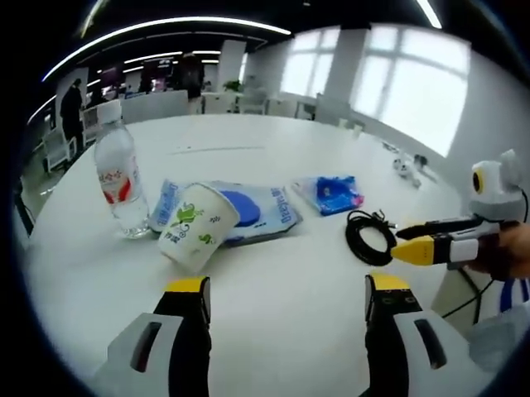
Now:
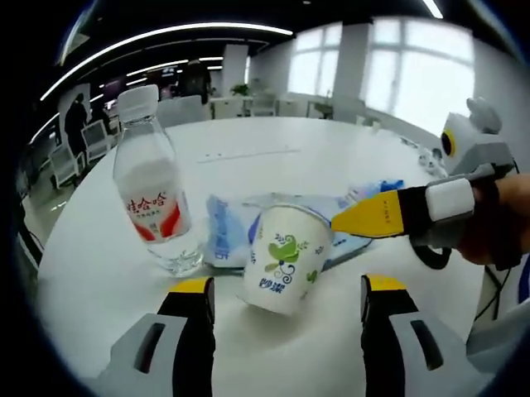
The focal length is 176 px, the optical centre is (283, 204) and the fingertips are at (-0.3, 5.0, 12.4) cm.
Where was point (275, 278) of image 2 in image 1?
[174, 232]
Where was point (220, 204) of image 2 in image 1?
[172, 187]
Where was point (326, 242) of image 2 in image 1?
[226, 215]
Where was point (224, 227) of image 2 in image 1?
[169, 204]
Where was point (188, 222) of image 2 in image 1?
[136, 193]
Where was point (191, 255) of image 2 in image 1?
[141, 222]
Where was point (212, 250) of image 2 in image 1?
[155, 219]
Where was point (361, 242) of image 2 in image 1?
[280, 227]
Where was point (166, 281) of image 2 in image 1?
[123, 241]
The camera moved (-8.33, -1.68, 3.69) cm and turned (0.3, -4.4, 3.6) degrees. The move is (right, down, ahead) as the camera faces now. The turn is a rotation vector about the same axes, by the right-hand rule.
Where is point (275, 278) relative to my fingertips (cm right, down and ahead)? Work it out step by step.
Same point in image 1: (174, 232)
Lens distortion: too large to triangulate
Depth by eye: about 11.3 cm
Right of the camera: about -0.5 cm
Down from the camera: about 5.1 cm
From the fingertips = (right, down, depth) - fingertips = (-0.5, 5.1, 11.3) - (-0.3, 5.0, 12.4) = (-0.2, 0.1, -1.1) cm
Between the fingers? yes
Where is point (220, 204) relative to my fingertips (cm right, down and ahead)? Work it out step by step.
Same point in image 1: (172, 187)
Lens distortion: too large to triangulate
Depth by eye: about 22.5 cm
Right of the camera: about -8.4 cm
Down from the camera: about 0.1 cm
From the fingertips = (right, down, depth) - fingertips = (-8.4, 0.1, 22.5) - (-0.3, 5.0, 12.4) = (-8.1, -4.9, 10.1) cm
Between the fingers? no
